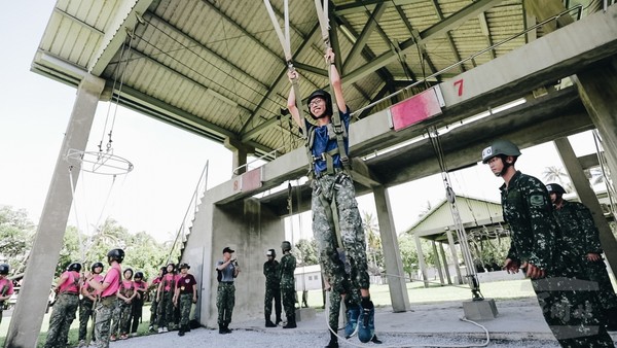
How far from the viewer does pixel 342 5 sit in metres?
9.73

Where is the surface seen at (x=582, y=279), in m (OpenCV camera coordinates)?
(1.90, 0.73, 1.93)

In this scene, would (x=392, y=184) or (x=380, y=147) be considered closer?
(x=380, y=147)

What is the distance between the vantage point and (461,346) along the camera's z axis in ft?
10.7

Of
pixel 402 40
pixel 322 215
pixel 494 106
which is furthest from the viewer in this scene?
pixel 402 40

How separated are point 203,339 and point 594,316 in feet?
21.5

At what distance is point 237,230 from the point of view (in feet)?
31.4

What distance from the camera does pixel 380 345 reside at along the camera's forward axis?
3.34m

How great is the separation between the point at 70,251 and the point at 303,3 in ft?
93.0

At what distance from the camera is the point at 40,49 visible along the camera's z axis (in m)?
7.88

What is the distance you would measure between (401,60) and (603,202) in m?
9.78

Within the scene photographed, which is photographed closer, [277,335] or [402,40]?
[277,335]

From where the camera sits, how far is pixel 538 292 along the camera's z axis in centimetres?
201

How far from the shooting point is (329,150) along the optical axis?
106 inches

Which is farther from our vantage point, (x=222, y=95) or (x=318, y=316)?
(x=222, y=95)

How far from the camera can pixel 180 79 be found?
10.4m

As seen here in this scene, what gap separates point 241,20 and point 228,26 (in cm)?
47

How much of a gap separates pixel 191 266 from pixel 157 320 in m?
1.70

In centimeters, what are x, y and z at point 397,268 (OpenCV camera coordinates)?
(259, 274, 812)

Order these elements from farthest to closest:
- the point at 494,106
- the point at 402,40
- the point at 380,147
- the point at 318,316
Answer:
the point at 402,40 → the point at 318,316 → the point at 380,147 → the point at 494,106

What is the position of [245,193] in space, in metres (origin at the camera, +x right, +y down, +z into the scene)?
(-1.86, 0.56, 8.19)

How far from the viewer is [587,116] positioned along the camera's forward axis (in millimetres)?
5660

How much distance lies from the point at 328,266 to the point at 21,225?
1846 inches
